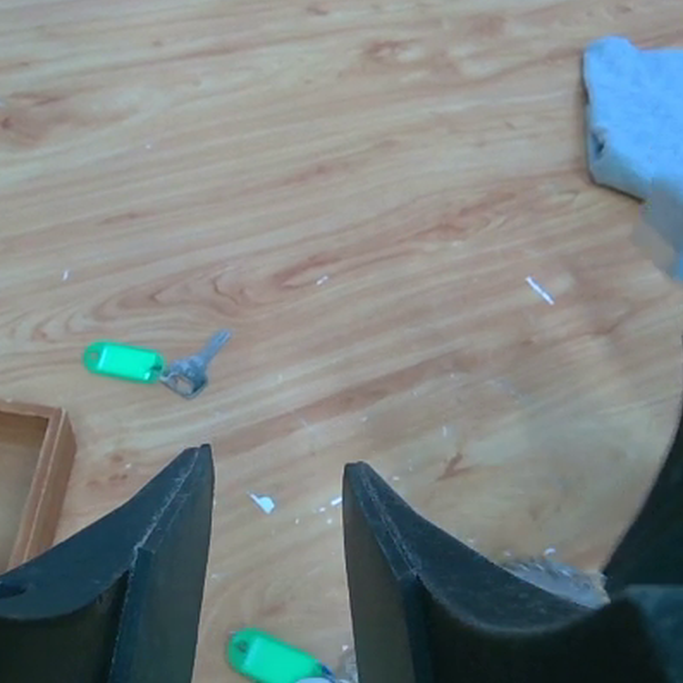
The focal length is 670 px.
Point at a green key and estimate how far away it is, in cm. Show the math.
Location: (126, 362)
Edge pixels: (83, 354), (162, 368)
Span in the image = √((162 − 83)² + (368 − 354)²) = 80 px
Actual span ≈ 4.8 cm
Depth = focal length × actual span / span in the image = 670 × 4.8 / 80 = 40.2 cm
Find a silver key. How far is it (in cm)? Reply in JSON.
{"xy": [184, 375], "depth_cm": 40.1}
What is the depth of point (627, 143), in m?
0.52
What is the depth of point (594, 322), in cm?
46.6
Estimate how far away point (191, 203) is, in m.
0.47
